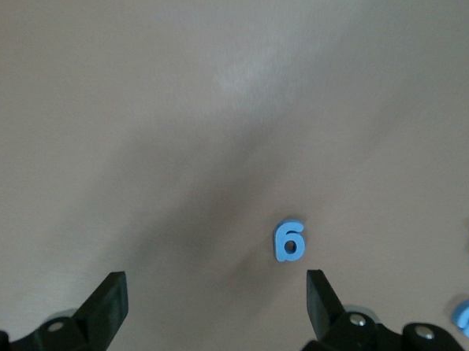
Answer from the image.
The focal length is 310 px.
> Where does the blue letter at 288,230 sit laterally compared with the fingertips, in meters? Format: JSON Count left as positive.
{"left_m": -0.053}
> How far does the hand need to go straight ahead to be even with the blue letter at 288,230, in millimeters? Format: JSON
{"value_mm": 89}
